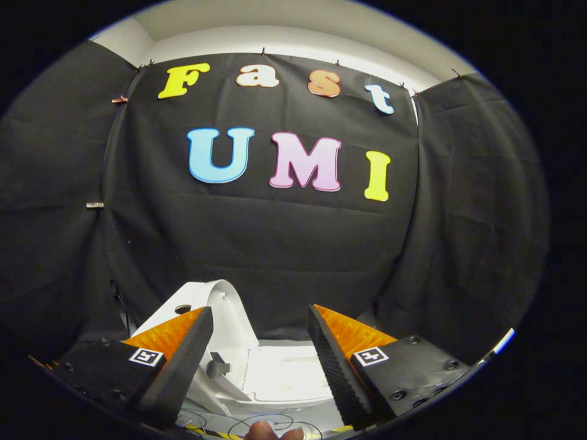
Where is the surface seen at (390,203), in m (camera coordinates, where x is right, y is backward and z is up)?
(0.586, -1.106, 0.115)

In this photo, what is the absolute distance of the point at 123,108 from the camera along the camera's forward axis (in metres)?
0.691

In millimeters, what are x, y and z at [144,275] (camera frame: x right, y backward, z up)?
(-849, -882, -366)

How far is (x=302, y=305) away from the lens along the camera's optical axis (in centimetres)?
109.1

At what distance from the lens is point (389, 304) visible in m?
1.152

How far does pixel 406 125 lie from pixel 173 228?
162.7 cm

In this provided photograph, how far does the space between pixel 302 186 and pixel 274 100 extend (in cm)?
58.5

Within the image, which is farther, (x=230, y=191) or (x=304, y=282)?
(x=304, y=282)

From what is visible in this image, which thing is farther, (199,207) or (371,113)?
(371,113)

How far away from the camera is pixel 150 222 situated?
0.853 meters

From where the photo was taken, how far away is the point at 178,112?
80.9 cm

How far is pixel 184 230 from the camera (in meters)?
0.880

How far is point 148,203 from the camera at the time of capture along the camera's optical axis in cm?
83.0

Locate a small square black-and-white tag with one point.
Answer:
(146,357)

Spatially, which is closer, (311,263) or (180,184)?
(180,184)

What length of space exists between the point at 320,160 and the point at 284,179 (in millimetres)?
227

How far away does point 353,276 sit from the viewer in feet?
3.671

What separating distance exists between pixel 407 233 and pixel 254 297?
1049 mm
